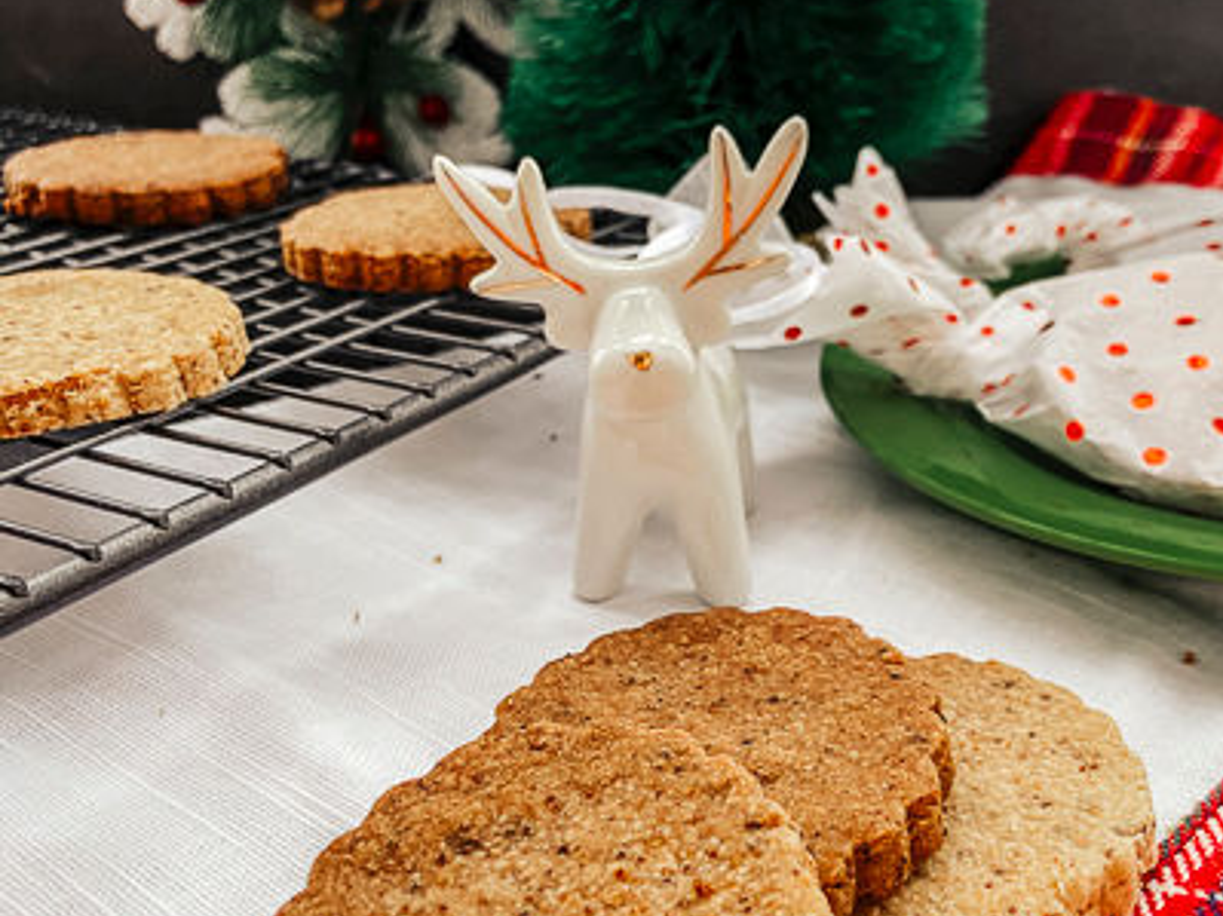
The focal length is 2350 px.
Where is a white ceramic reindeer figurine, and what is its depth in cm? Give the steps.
Position in the image: (651, 359)
Edge pixels: (534, 163), (706, 598)
Apparent size = sqrt((706 - 534)^2 + (598 - 163)^2) = 468 px
Real size ≈ 7.3 cm
Distance = focal length * real size / apparent size = 2350 * 7.3 / 468 = 36.7 cm
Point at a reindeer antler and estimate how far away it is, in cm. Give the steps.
Position in the image: (525, 246)
Edge pixels: (445, 157), (586, 338)
Apparent size = sqrt((586 - 445)^2 + (338 - 157)^2) = 229 px
Real size ≈ 3.5 cm
Distance = focal length * real size / apparent size = 2350 * 3.5 / 229 = 35.9 cm
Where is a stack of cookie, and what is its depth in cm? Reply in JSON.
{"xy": [681, 880], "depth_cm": 29.2}
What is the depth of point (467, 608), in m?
0.39
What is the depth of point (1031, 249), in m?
0.48
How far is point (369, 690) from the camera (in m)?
0.36
